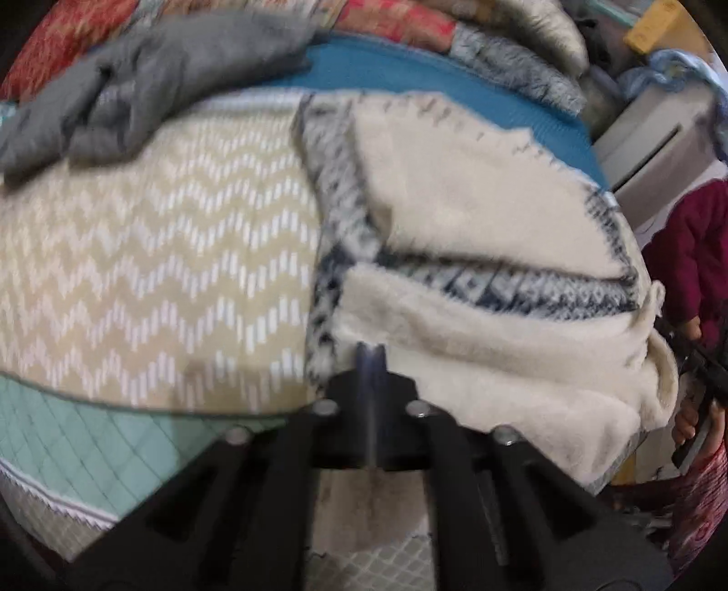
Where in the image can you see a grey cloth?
(150, 68)

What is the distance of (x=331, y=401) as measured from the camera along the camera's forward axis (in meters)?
0.084

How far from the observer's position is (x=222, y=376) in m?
0.137

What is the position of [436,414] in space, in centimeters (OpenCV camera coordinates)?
(2.0, 3.8, 7.7)

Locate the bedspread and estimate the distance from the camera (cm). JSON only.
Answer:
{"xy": [150, 255], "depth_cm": 15.1}

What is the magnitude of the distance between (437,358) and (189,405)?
14.0 centimetres

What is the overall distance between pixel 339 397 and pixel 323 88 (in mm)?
350

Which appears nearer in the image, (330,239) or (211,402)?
(211,402)

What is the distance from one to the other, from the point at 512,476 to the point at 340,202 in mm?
174

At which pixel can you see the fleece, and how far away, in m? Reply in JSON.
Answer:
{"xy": [478, 218], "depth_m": 0.183}

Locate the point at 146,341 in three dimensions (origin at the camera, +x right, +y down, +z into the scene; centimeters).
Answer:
(-13.4, 3.2, 13.0)

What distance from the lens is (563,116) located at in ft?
1.723

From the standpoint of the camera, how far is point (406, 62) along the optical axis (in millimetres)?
397

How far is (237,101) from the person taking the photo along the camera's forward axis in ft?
0.787

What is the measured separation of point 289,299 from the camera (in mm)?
167

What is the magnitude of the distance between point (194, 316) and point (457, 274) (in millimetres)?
174

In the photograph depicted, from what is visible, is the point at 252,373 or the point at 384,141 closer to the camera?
the point at 252,373

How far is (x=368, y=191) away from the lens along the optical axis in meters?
0.169

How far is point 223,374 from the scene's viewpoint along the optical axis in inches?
5.42
